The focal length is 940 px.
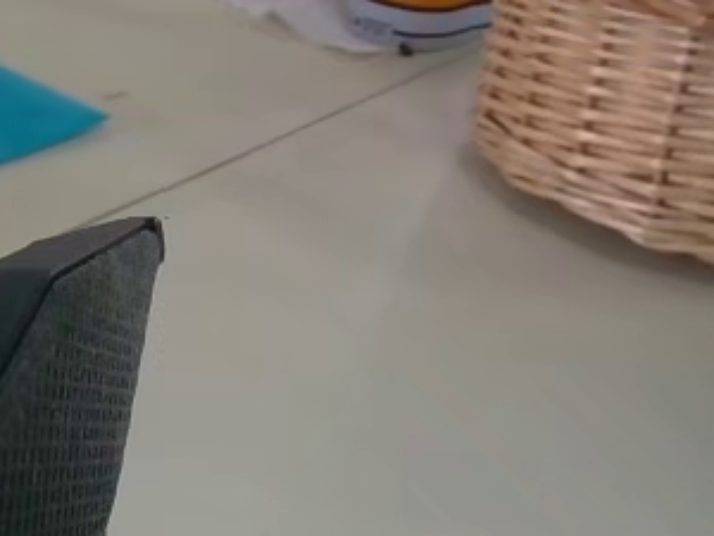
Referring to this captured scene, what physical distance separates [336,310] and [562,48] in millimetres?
140

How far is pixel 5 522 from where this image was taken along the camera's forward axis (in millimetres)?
68

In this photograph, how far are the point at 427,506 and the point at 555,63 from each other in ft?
0.638

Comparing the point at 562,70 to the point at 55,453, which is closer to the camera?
the point at 55,453

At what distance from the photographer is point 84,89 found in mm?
447

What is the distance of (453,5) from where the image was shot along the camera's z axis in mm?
593

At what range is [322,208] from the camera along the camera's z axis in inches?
14.78

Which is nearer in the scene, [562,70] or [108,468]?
[108,468]

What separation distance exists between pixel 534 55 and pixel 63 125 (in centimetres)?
20.3

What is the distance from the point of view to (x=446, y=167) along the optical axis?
42.7 centimetres

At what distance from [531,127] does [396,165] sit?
7.1 cm

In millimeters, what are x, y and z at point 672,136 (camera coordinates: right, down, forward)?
(118, -49, 344)

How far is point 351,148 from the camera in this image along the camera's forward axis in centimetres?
43.2

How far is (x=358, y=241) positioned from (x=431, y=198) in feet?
0.182

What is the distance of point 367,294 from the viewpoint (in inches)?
12.81

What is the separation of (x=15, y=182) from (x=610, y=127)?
0.231m

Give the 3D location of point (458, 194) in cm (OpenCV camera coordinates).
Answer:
(4.4, -3.2, 40.6)

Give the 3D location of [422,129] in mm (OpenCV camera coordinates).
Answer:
(33, -70, 467)

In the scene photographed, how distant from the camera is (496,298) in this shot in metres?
0.333

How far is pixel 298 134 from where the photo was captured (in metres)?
0.437
